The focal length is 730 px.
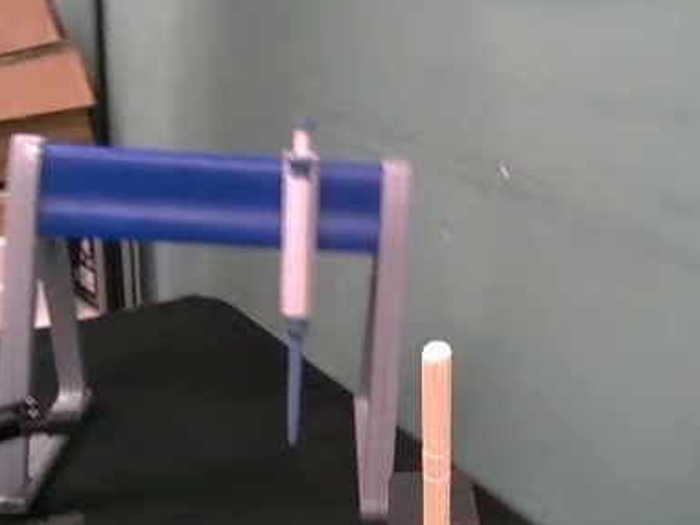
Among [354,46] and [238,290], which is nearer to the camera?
[354,46]

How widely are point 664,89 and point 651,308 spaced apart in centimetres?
23.3

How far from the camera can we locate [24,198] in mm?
537

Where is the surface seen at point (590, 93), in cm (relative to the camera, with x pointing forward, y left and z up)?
(77.8, -26.5, 18.7)

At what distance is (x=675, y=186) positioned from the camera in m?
0.722

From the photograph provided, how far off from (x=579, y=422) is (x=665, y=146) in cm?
35.4

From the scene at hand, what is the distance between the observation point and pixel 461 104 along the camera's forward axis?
36.56 inches

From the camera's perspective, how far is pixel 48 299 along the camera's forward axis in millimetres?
635

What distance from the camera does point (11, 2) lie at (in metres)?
1.678

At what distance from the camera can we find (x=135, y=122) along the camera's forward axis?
1767 millimetres

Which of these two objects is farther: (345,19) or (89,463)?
(345,19)

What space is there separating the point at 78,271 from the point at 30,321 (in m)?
1.323

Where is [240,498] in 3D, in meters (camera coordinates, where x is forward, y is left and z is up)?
(0.603, 0.089, -0.192)

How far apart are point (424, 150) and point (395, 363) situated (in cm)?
49.4

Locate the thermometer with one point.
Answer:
[435, 448]

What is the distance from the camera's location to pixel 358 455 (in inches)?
25.71

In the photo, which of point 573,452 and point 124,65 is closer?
point 573,452

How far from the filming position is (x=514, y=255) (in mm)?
907
